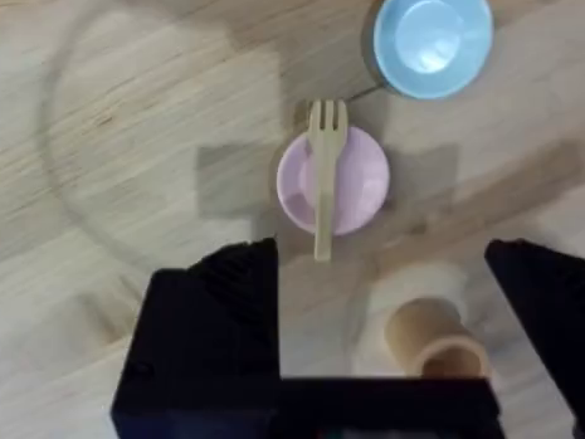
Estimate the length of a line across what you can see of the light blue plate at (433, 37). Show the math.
True span ~ 7.9 cm
Edge pixels: (371, 42), (491, 42)
Apparent span = 491 - 371 = 120 px
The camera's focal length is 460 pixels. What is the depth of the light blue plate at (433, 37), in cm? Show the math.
Distance = focal length * true span / apparent span = 460 * 7.9 / 120 = 30.3 cm
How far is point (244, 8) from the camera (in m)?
0.29
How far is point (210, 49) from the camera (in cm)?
29.6
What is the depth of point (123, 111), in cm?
30.2
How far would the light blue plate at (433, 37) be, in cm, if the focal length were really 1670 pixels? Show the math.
Distance = focal length * true span / apparent span = 1670 * 7.9 / 120 = 109.9 cm
